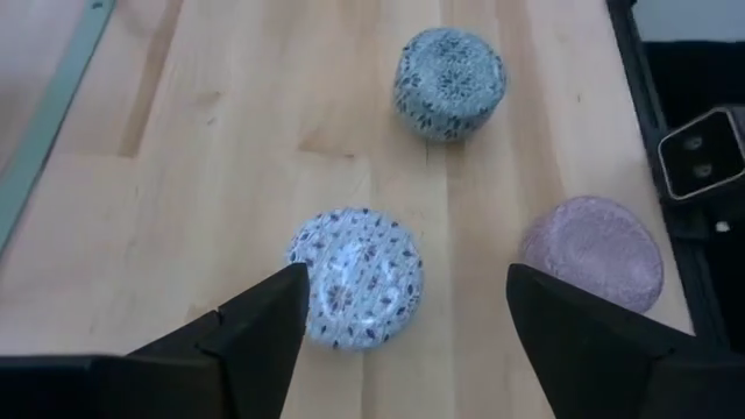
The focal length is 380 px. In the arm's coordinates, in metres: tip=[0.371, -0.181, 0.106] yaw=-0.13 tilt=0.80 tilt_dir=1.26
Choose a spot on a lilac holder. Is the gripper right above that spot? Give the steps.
Lilac holder: at (356, 277)
Where the gripper would land: (377, 311)
Gap right in the picture ~ -0.009 m
Gap up in the picture ~ 0.014 m
Picture right, in the arm's axes = (cos(yaw), sin(yaw)) = (cos(-0.13), sin(-0.13)) = (0.992, -0.130)
Picture up, in the arm's axes = (-sin(yaw), cos(yaw)) = (0.130, 0.992)
Move = gap right * picture right + gap up * picture up = -0.009 * (0.992, -0.130) + 0.014 * (0.130, 0.992) = (-0.007, 0.015) m
New position = tip + move = (0.371, -0.181) + (-0.007, 0.015) = (0.364, -0.166) m
Distance to move = sqrt((-0.007)**2 + 0.015**2) = 0.017 m
Lined up (within 0.02 m)? 0.017 < 0.02, so yes
